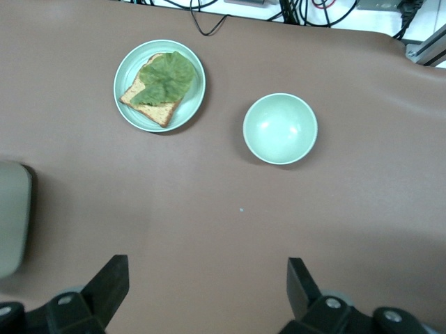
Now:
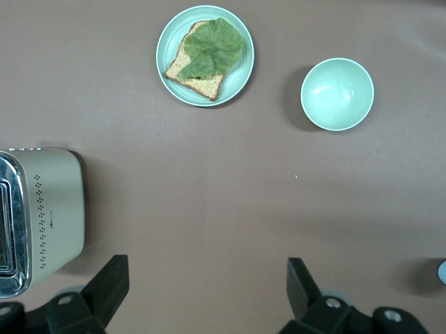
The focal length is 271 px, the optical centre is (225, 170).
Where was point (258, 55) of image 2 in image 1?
[212, 88]
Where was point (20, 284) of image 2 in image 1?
out of view
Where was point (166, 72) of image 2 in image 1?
[121, 97]
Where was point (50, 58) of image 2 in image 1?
[21, 78]
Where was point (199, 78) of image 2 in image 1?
[150, 104]
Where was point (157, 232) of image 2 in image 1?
[97, 255]
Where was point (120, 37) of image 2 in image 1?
[86, 63]
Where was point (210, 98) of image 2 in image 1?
[160, 124]
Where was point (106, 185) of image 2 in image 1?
[54, 202]
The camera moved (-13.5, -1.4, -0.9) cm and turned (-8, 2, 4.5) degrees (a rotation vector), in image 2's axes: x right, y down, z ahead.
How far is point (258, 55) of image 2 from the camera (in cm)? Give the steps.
Match in image 1: (212, 88)
Lens distortion: small
With the camera's turn undone = (212, 88) rotated by (8, -2, -4.5) degrees = (193, 46)
Parallax in x = 193 - 258 = -65 px
Pixels from centre = 193 - 225 = -32 px
Depth = (focal length * move right - pixels from centre * move ahead) / parallax = (271 * (-13.5) - (-32) * (-0.9)) / (-65) = (-3658.5 - 28.8) / (-65) = -3687.3 / (-65) = 56.7 cm
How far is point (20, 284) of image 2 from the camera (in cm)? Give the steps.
Match in image 1: out of view, so can't triangulate
Estimated depth ~ 45.7 cm
